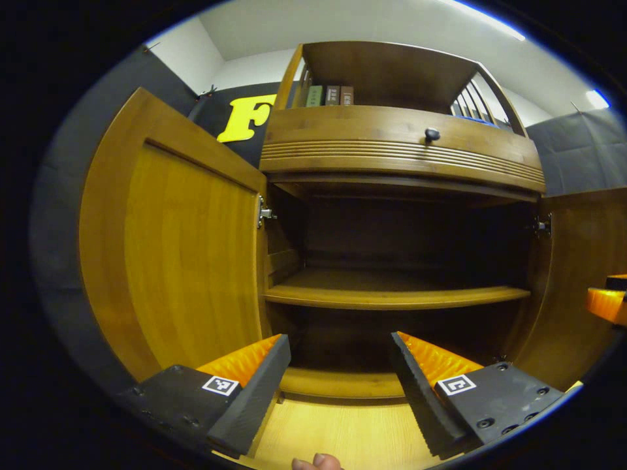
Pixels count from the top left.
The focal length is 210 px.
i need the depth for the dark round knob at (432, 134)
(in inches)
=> 10.1
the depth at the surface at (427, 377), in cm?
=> 7.0
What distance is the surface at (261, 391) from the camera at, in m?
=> 0.078
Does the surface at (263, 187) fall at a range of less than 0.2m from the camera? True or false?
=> false
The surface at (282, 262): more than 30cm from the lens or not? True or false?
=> true
